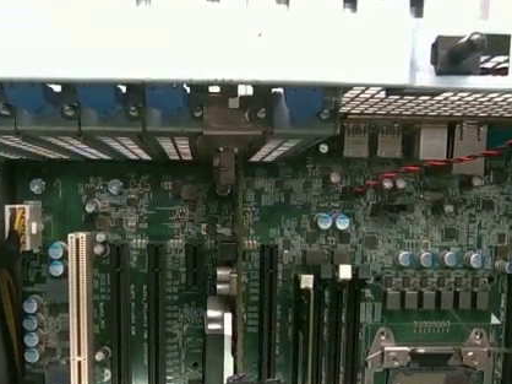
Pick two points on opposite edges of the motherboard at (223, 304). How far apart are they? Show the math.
True span ≈ 27.1 cm
Opposite edges: (24, 307), (506, 301)
Span in the image = √((506 − 24)² + (307 − 301)²) = 482 px
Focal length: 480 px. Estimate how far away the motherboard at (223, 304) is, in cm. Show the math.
Distance = focal length × true span ÷ span in the image = 480 × 27.1 ÷ 482 = 27.0 cm
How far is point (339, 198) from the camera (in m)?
0.267
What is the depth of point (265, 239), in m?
0.267
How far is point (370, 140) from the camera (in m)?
0.254
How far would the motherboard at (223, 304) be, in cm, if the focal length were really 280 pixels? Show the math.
Distance = focal length × true span ÷ span in the image = 280 × 27.1 ÷ 482 = 15.7 cm
